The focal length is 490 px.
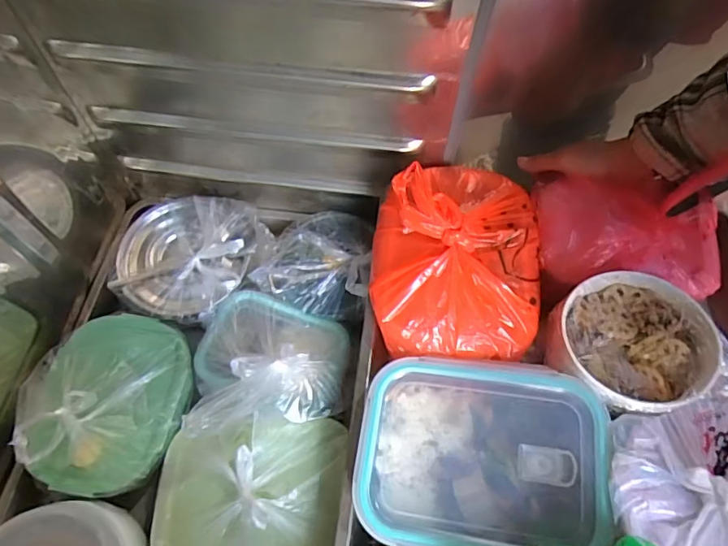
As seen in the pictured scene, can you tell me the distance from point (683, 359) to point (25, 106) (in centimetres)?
75.6

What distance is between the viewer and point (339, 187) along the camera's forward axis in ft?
1.98

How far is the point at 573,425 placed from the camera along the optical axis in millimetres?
403

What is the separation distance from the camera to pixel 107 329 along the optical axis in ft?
1.85

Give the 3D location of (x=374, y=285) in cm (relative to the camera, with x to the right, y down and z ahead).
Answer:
(1.0, 1.2, 47.2)

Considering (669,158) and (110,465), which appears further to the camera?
(110,465)

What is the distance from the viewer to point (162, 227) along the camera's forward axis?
2.025 ft

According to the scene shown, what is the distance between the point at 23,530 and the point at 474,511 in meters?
0.40

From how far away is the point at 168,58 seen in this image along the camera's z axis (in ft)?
1.54

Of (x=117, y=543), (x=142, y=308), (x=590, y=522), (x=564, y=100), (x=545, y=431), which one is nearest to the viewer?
(x=590, y=522)

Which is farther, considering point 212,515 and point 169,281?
point 169,281

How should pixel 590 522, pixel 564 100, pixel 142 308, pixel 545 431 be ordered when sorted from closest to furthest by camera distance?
pixel 590 522 → pixel 545 431 → pixel 142 308 → pixel 564 100

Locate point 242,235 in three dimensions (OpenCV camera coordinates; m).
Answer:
(-0.145, -0.045, 0.589)

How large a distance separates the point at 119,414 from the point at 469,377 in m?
0.35

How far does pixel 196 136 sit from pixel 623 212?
45.7 centimetres

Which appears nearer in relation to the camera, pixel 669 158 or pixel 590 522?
pixel 590 522

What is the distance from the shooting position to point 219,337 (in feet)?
1.83

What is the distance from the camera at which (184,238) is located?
1.993 feet

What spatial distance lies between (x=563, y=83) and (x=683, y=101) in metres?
0.20

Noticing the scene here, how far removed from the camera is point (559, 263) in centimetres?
46.4

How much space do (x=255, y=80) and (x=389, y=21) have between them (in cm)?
14.5

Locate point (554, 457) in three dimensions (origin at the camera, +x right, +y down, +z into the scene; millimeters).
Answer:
(147, 142, 381)

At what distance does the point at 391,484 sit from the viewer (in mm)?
406
